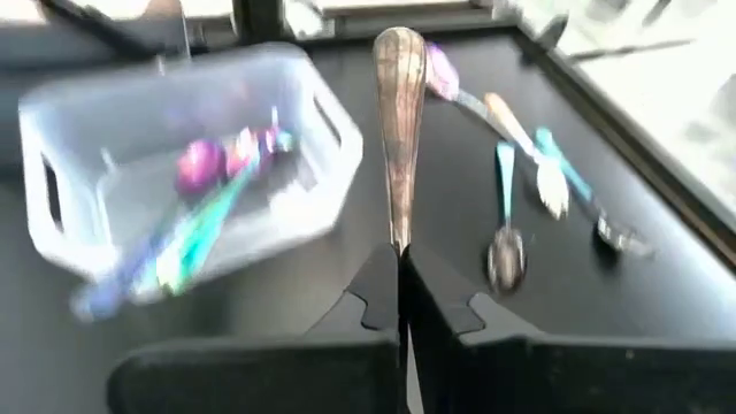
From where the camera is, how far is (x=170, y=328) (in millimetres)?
251

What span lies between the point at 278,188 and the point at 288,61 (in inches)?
4.21

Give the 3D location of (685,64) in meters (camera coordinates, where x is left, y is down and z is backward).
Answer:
(-1.944, -0.857, -2.252)

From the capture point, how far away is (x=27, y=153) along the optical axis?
22.4 centimetres

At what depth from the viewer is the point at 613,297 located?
1.017ft

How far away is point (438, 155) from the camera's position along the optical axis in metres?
0.382

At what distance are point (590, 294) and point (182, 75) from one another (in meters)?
0.376

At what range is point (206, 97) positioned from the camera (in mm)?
315

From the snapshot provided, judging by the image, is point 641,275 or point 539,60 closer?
point 641,275

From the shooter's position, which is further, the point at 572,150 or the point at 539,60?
the point at 539,60

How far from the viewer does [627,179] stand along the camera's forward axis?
39.5cm

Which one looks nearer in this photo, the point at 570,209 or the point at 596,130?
the point at 570,209

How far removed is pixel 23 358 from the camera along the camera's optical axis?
0.230 meters

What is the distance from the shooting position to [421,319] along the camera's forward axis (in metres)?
0.082

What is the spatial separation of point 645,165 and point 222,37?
0.500 meters

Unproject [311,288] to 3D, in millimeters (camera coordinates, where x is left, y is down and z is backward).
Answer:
(42, 62, -281)

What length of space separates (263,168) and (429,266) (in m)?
0.271
